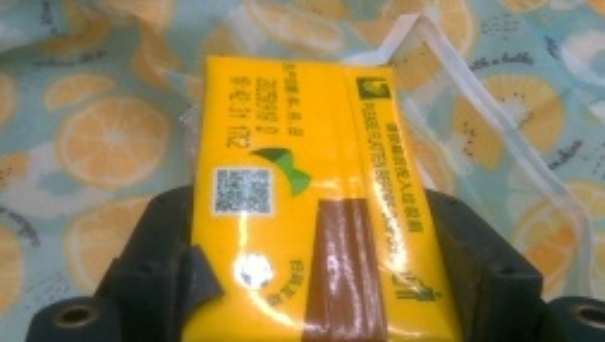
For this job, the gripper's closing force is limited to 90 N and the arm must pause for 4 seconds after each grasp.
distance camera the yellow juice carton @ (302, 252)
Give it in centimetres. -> 8.1 centimetres
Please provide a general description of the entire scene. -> A yellow package with printed text and a brown panel is positioned between the dark jaws of a gripper. Behind it lies a pale blue-green material decorated with orange citrus slices. A pale strip runs across the material on the right side.
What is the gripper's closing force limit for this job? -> 90 N
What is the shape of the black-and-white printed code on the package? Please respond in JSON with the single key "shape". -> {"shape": "square"}
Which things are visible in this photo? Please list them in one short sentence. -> The photo shows a yellow printed package, dark gripper jaws, and a citrus-patterned material with a pale strip.
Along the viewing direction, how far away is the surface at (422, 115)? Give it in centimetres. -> 22.4 centimetres
